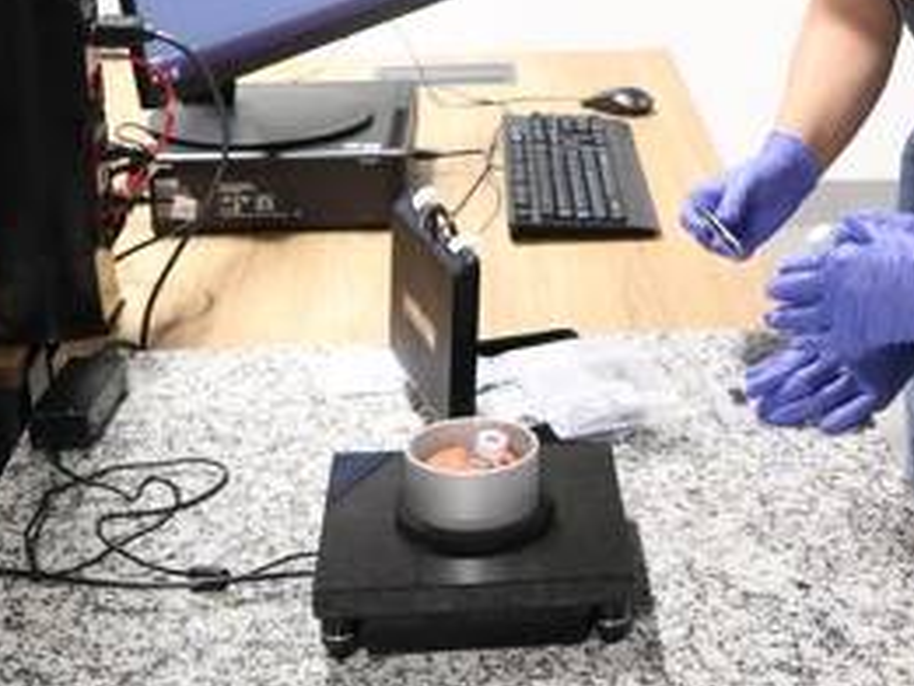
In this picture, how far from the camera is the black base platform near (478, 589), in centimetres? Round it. Roughly 161 centimetres from the viewpoint.
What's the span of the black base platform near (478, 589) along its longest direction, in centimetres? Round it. I'd guess 23 centimetres.
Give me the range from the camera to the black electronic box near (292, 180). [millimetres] Close to 2400 millimetres.
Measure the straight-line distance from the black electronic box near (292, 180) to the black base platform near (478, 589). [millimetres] Around 881 millimetres.
